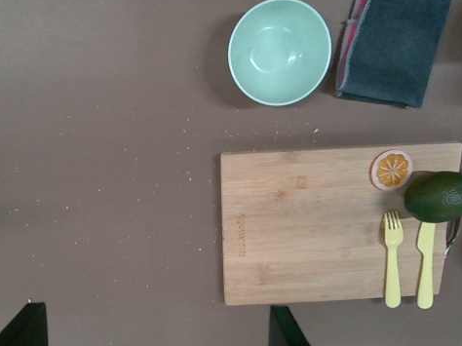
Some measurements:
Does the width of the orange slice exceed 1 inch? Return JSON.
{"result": true}
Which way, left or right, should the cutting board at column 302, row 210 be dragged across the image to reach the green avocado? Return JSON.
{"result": "right"}
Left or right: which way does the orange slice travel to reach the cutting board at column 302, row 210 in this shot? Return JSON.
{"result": "left"}
